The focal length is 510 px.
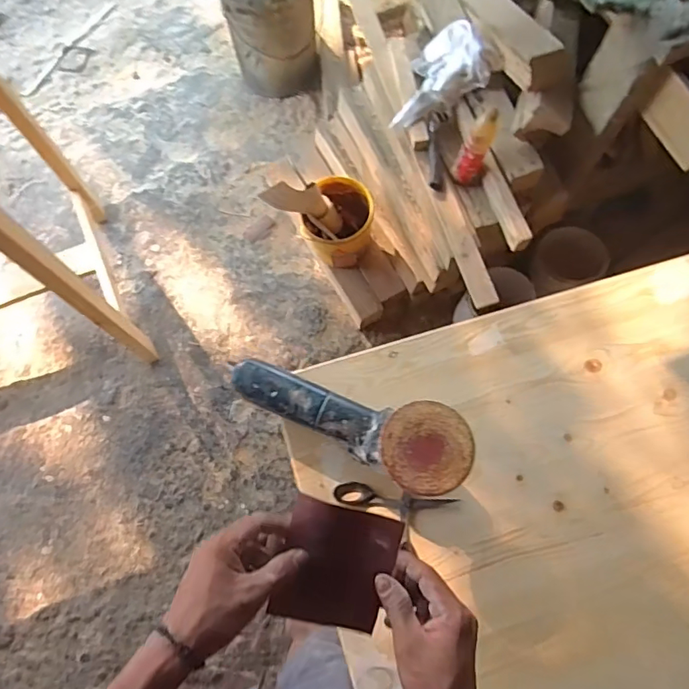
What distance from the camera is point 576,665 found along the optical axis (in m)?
0.579

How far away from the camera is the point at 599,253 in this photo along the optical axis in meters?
1.296

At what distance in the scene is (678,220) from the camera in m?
1.670

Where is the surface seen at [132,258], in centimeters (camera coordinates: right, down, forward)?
(-64.4, -26.3, 155.3)

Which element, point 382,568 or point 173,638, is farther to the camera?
point 382,568

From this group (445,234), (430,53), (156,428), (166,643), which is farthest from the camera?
(156,428)

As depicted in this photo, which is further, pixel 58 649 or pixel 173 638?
pixel 58 649

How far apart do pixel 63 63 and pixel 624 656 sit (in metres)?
2.369

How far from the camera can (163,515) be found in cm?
133.6

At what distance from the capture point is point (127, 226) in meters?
1.591

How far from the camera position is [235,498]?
134.4cm

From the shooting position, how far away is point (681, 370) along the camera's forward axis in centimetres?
69.0

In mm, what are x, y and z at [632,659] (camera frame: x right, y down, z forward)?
(327, 358, 580)

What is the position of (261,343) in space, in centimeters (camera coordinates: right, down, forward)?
(-24.0, -0.3, 147.3)

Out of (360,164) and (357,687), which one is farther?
(360,164)

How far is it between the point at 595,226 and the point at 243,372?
1362 mm

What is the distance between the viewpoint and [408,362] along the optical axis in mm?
675

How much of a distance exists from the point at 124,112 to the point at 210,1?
643 millimetres

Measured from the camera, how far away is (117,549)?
1.308 m

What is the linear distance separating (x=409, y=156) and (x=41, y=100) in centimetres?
142.3

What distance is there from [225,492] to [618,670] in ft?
3.260

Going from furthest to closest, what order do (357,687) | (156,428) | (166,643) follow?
(156,428) > (357,687) > (166,643)

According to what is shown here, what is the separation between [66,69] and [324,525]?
2.118 meters
